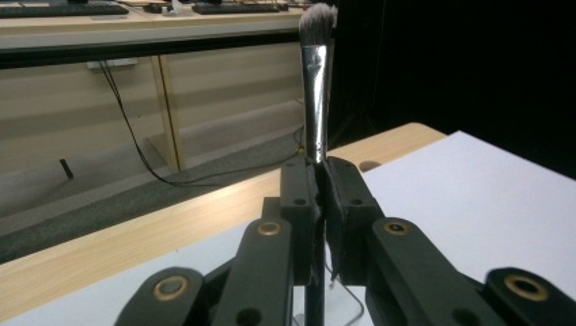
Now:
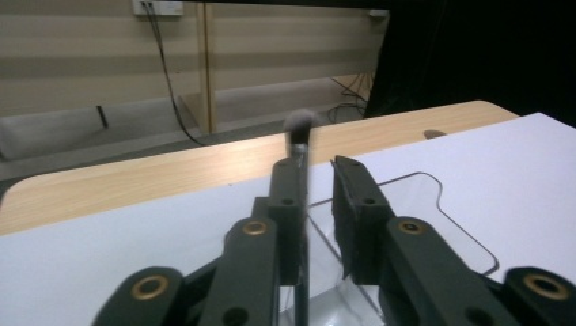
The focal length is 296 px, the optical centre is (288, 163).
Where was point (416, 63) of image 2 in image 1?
[366, 81]
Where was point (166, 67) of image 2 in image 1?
[125, 113]
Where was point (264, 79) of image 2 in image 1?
[226, 111]
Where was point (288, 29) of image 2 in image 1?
[243, 62]
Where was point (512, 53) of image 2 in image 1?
[446, 68]
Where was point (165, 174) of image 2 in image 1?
[119, 246]
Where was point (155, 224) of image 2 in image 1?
[108, 303]
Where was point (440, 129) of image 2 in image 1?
[377, 159]
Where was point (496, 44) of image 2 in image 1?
[431, 60]
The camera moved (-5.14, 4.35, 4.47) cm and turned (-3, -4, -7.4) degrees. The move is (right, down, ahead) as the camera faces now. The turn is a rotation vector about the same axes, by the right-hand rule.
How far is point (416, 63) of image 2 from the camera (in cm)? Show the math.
In image 1: (366, 81)
Lens distortion: small
With the camera's turn undone = (366, 81) rotated by (3, 4, 7.4) degrees = (401, 75)
Parallax in x = 401 - 416 = -15 px
Pixels from centre = 401 - 288 = 113 px
Depth = (focal length * move right - pixels from centre * move ahead) / parallax = (296 * (-5.14) - 113 * 4.47) / (-15) = (-1521.44 - 505.11) / (-15) = -2026.55 / (-15) = 135.1 cm
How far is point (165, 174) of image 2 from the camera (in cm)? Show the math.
In image 1: (119, 246)
Lens distortion: small
With the camera's turn undone = (119, 246) rotated by (3, 4, 7.4) degrees = (139, 207)
Parallax in y = 207 - 174 = 33 px
Pixels from centre = 207 - 163 = 44 px
Depth = (focal length * move down - pixels from centre * move ahead) / parallax = (296 * 4.35 - 44 * 4.47) / 33 = (1287.6 - 196.68) / 33 = 1090.92 / 33 = 33.1 cm
